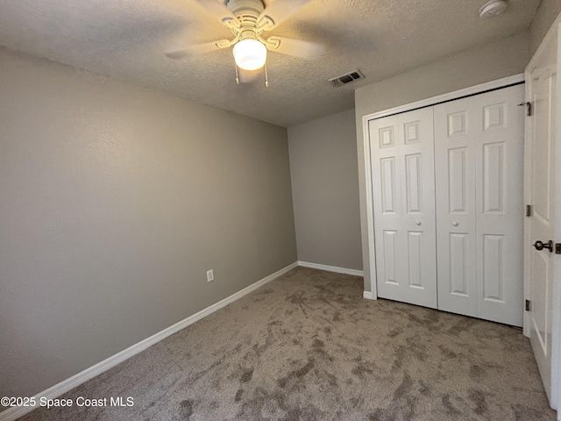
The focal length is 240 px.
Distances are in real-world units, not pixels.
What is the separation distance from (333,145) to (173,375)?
324 cm

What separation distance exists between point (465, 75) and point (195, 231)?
2.91m

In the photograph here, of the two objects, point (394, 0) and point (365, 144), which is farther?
point (365, 144)

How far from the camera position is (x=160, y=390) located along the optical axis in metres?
1.70

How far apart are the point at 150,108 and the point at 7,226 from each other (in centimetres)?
140

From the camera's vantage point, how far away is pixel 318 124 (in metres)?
3.68

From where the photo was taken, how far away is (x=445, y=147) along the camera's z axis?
221cm

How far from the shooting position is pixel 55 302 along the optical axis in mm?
1753

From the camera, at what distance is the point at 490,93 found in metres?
1.99

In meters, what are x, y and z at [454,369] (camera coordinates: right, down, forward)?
(1.21, 1.10, 1.69)

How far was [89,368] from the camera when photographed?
1.89m

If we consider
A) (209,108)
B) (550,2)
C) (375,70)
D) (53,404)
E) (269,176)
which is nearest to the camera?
(550,2)

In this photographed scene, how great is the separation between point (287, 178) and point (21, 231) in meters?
3.09

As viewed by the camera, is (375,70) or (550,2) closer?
(550,2)

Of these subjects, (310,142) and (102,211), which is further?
(310,142)

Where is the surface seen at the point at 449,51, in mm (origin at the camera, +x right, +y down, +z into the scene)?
(1393, -1313, 2008)

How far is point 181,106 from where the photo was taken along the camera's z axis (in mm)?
2543

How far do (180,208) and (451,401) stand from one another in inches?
103

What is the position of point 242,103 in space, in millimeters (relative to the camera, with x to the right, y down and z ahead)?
(-442, -1245, 2820)

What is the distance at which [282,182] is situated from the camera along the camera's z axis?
3895mm

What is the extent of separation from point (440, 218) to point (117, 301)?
2.99 meters

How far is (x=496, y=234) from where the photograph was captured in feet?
6.75

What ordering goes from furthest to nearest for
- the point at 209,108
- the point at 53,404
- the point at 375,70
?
the point at 209,108 > the point at 375,70 > the point at 53,404
